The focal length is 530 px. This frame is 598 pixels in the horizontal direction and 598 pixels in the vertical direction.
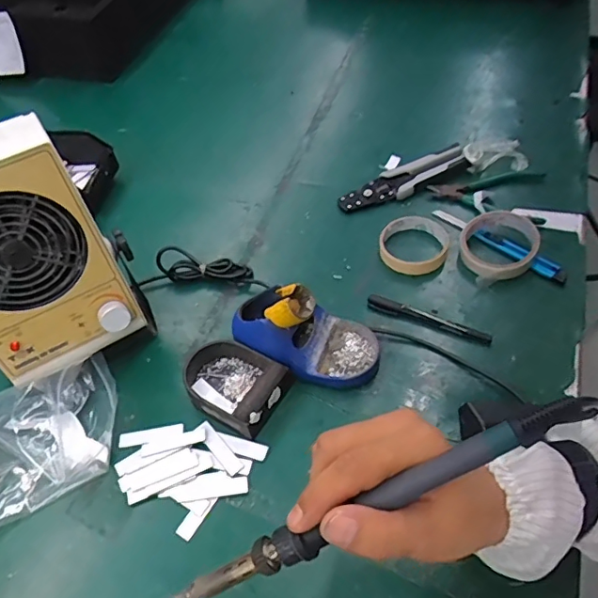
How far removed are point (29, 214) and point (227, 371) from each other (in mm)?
239

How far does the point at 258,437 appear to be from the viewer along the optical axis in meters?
0.511

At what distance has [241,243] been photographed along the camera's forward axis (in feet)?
2.237

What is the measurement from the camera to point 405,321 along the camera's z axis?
1.905ft

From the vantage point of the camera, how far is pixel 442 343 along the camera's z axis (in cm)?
55.7

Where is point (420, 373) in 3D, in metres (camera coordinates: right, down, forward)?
(0.125, 0.077, 0.541)

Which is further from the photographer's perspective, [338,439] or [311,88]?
[311,88]

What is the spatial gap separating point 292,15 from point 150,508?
0.967 meters

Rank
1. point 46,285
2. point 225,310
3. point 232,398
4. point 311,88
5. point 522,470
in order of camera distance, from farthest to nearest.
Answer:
point 311,88
point 225,310
point 232,398
point 46,285
point 522,470

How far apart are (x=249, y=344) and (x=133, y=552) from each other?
0.214 m

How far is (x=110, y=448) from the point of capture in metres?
0.515

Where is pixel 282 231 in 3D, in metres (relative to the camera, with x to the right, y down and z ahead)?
(-0.021, -0.087, 0.684)

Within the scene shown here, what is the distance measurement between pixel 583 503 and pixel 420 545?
0.130 metres

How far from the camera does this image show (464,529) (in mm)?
289

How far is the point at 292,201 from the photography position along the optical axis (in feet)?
2.336

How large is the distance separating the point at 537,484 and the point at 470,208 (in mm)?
431

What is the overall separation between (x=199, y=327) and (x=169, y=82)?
1.703 feet

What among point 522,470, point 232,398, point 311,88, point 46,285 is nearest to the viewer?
point 522,470

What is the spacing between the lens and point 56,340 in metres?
0.512

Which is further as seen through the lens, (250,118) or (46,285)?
(250,118)

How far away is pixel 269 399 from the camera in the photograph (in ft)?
1.689

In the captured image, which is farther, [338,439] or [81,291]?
[81,291]

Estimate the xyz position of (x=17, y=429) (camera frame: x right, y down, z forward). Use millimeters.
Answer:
(-263, 122, 494)
